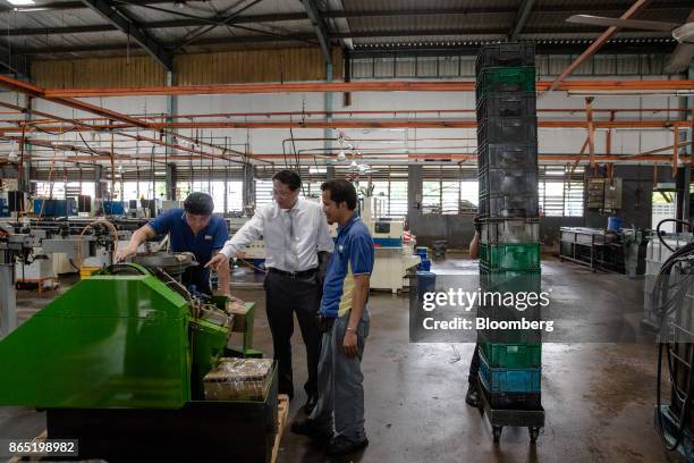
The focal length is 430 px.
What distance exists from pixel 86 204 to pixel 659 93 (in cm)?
836

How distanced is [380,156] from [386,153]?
1.12m

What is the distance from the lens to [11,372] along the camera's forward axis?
1.56 metres

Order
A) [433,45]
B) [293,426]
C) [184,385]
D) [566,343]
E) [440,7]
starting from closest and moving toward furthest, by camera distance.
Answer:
[184,385] → [293,426] → [566,343] → [440,7] → [433,45]

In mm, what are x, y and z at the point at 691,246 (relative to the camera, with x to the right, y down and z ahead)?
(1871, 83, 2324)

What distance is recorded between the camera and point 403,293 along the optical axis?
674cm

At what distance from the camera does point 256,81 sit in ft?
38.6

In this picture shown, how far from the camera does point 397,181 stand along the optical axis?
13086mm

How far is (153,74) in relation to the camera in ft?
39.2

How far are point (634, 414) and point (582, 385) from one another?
50 cm

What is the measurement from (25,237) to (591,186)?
1250cm

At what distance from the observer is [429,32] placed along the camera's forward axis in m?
10.3

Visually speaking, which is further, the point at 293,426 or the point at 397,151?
the point at 397,151

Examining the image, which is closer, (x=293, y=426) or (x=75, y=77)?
(x=293, y=426)

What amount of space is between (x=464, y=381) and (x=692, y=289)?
5.48ft

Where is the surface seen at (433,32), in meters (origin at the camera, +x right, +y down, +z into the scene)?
(2.09, -4.80, 10.31)

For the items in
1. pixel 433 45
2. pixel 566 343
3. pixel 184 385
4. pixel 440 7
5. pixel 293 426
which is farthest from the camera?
pixel 433 45

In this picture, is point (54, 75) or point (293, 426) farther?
point (54, 75)

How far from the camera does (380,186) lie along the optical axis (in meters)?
13.1

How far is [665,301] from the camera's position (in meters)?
2.53

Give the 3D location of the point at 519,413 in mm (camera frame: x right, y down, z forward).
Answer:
(988, 1040, 2443)

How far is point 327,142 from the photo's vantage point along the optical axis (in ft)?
38.3

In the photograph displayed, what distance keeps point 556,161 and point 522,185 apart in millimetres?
10625
